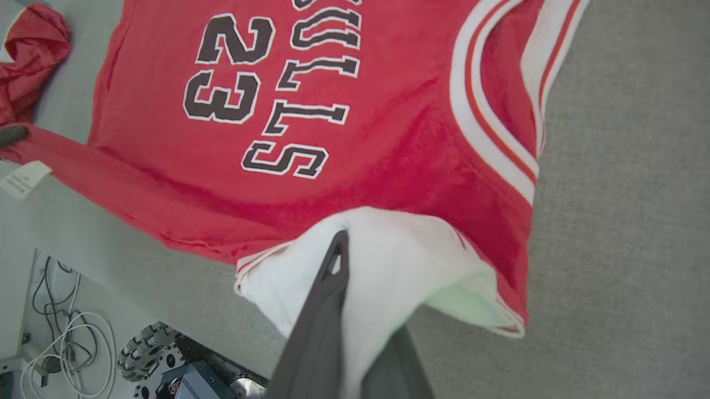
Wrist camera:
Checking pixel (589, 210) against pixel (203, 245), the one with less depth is pixel (589, 210).
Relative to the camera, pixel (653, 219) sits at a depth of 13 centimetres.
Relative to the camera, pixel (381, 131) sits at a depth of 17 centimetres.
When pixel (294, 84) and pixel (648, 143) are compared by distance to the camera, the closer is pixel (648, 143).
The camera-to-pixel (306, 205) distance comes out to 18 centimetres.
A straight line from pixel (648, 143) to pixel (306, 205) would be 19 centimetres long.
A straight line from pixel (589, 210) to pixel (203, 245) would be 23 centimetres long.
